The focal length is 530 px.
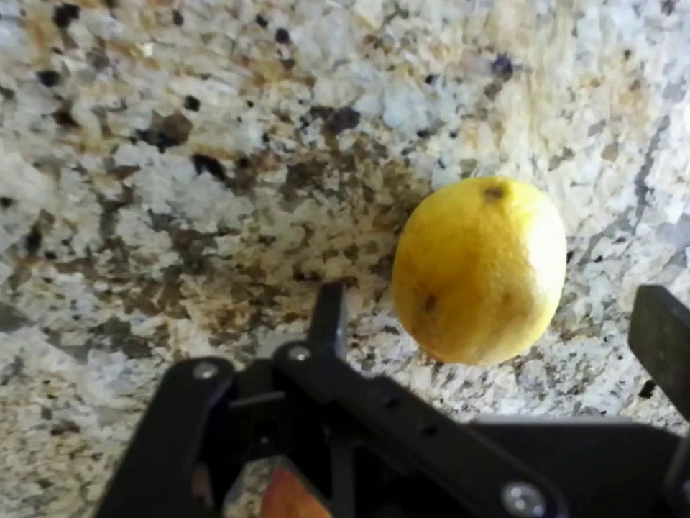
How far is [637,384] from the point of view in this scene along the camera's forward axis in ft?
0.854

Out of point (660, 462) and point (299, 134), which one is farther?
point (299, 134)

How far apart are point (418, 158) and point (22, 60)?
0.417 ft

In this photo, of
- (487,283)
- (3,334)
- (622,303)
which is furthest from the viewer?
(622,303)

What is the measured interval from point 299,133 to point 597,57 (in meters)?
0.110

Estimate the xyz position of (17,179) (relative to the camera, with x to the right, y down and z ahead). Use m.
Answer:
(-0.105, -0.026, 0.181)

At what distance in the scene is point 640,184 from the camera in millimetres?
208

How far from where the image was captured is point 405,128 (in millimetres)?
187

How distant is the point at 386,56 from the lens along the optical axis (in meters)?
0.176

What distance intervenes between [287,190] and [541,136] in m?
0.097

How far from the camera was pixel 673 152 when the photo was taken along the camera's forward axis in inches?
7.98

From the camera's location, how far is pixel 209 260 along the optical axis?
20.2 centimetres

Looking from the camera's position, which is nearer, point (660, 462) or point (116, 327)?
point (660, 462)

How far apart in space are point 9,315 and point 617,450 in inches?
8.03

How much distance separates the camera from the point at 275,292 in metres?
0.211

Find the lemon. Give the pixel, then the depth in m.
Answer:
(480, 270), 0.158 m

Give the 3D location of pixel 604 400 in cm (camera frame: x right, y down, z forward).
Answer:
(13.5, 7.3, 26.2)

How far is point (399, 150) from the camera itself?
191 mm
